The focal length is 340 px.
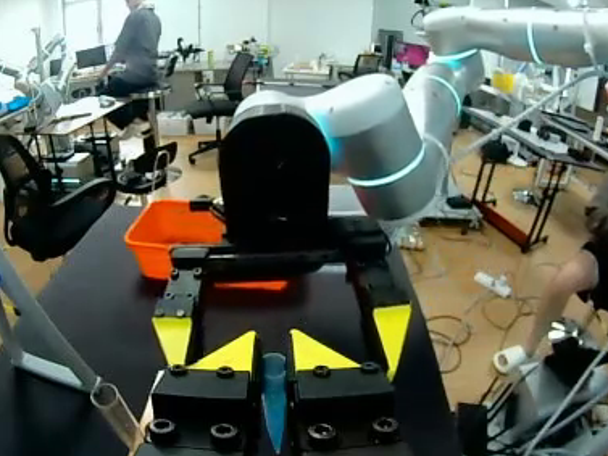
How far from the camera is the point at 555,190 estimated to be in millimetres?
1903

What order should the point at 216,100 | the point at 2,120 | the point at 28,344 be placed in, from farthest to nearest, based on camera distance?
the point at 216,100 → the point at 2,120 → the point at 28,344

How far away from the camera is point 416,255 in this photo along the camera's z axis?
6.564 feet

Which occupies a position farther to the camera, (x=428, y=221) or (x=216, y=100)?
(x=216, y=100)

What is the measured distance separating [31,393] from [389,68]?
5079mm

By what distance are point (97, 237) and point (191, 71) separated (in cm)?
333.7

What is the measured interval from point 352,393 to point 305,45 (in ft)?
16.658

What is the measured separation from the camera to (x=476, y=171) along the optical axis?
3250 mm

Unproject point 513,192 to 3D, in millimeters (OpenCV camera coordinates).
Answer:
(2110, -318, 2961)

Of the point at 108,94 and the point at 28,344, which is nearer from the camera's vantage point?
the point at 28,344

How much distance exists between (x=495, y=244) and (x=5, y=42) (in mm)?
6214

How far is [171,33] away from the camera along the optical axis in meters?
4.147

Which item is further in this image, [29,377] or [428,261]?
[428,261]

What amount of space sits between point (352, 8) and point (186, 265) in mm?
5108

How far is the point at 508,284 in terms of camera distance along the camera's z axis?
178.9 cm

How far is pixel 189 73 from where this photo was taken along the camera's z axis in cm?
338.5

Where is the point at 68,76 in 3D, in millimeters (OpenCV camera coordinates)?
(-2120, -1366, 2345)

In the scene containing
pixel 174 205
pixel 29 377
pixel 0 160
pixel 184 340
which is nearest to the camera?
pixel 184 340

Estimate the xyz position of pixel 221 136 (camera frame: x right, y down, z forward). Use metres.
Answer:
(-0.797, -0.898, 3.198)

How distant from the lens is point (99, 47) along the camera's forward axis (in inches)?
161.64

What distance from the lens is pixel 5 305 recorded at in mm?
1293

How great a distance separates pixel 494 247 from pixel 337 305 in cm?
199.9

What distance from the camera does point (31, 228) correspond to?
105.3 centimetres
